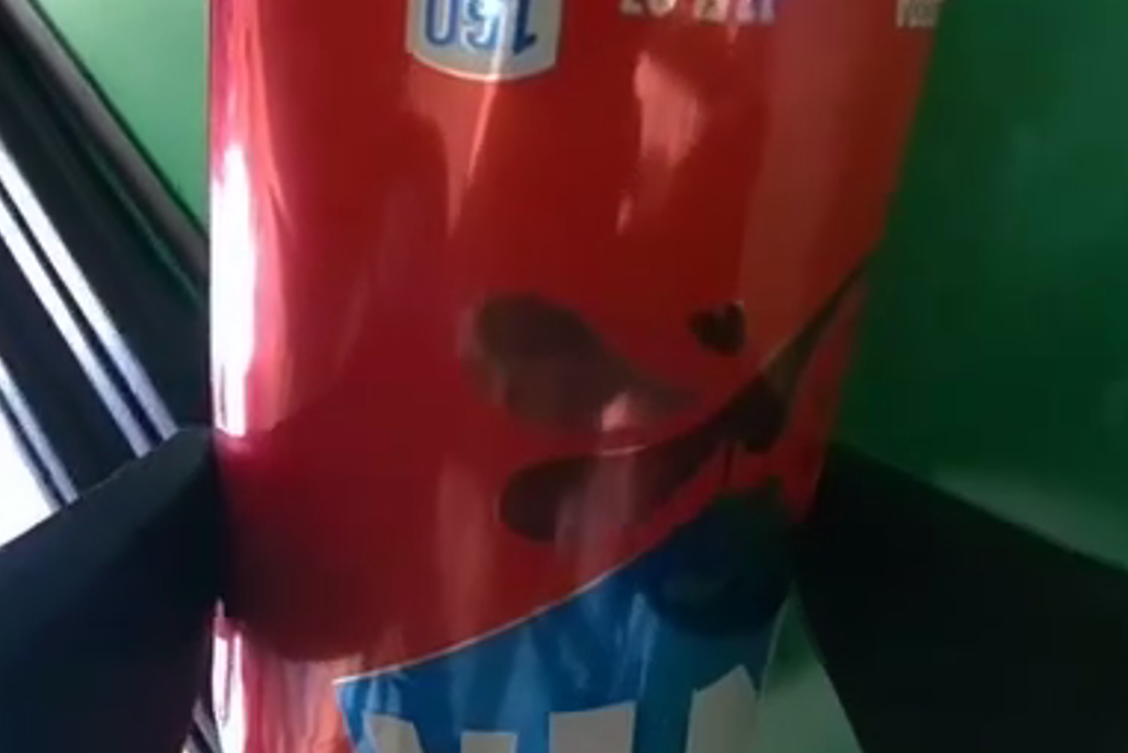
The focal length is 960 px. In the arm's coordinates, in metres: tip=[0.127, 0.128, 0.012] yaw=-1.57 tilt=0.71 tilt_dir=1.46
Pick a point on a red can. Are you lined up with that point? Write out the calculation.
Red can: at (547, 299)
Going straight down, the gripper lands at: (510, 474)
Error right in the image ~ 0.022 m
Error up in the image ~ 0.031 m
Image right, in the arm's axes = (cos(yaw), sin(yaw)) = (cos(-1.57), sin(-1.57)) = (0.001, -1.000)
Image up, in the arm's axes = (-sin(yaw), cos(yaw)) = (1.000, 0.001)
Move = error right * image right + error up * image up = 0.022 * (0.001, -1.000) + 0.031 * (1.000, 0.001) = (0.031, -0.022) m
Target = tip + move = (0.127, 0.128) + (0.031, -0.022) = (0.158, 0.106) m
Length of the move = sqrt(0.031**2 + (-0.022)**2) = 0.038 m
Lined up (within 0.02 m)? 0.038 >= 0.02, so no
